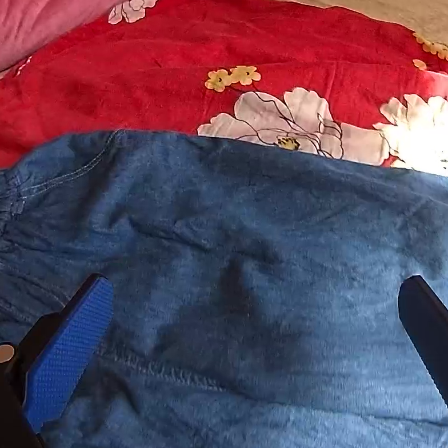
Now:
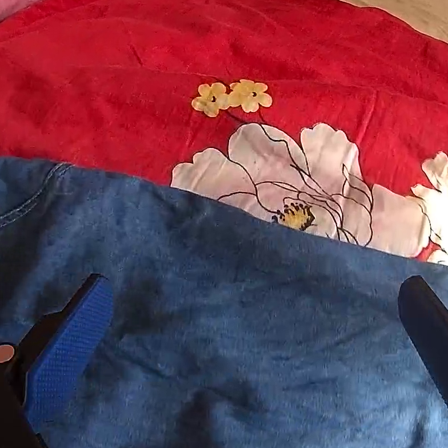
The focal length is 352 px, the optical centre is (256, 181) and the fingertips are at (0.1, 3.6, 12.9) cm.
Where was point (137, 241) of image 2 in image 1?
[179, 170]
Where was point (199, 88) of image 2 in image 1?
[209, 74]
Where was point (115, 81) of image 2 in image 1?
[147, 77]
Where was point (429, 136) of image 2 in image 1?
[381, 88]
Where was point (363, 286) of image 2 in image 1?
[337, 175]
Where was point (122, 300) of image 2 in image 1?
[172, 203]
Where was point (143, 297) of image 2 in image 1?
[187, 200]
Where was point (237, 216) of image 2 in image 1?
[246, 145]
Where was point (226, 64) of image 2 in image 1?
[224, 61]
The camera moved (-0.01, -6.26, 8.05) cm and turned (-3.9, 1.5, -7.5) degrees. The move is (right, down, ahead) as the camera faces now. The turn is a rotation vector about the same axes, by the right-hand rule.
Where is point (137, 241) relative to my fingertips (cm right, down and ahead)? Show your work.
Match in image 1: (179, 170)
Lens distortion: small
With the camera's turn undone = (179, 170) rotated by (3.9, -1.5, 7.5) degrees = (173, 135)
Shift in y = 135 - 241 = -106 px
Pixels from centre = 135 - 181 = -46 px
Depth = (focal length * move down - pixels from centre * move ahead) / shift = (352 * (-6.26) - (-46) * 8.05) / (-106) = (-2203.52 - (-370.3)) / (-106) = -1833.22 / (-106) = 17.3 cm
Right of the camera ≈ -6.1 cm
Down from the camera ≈ 3.1 cm
From the fingertips = (right, down, depth) - fingertips = (-6.1, 3.1, 17.3) - (0.1, 3.6, 12.9) = (-6.2, -0.5, 4.4) cm
If I closed now, would that point be between the fingertips? no
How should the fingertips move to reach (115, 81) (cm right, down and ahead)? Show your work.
Match in image 1: (147, 77)
Lens distortion: significant, but it mostly cancels in the depth
With the camera's turn undone = (147, 77) rotated by (3.9, -1.5, 7.5) degrees = (151, 35)
Shift in y = 35 - 81 = -46 px
Pixels from centre = 35 - 181 = -146 px
Depth = (focal length * move down - pixels from centre * move ahead) / shift = (352 * (-6.26) - (-146) * 8.05) / (-46) = (-2203.52 - (-1175.3)) / (-46) = -1028.22 / (-46) = 22.4 cm
Right of the camera ≈ -9.8 cm
Down from the camera ≈ -7.0 cm
From the fingertips = (right, down, depth) - fingertips = (-9.8, -7.0, 22.4) - (0.1, 3.6, 12.9) = (-9.9, -10.6, 9.5) cm
If I closed now, would that point be between the fingertips? no
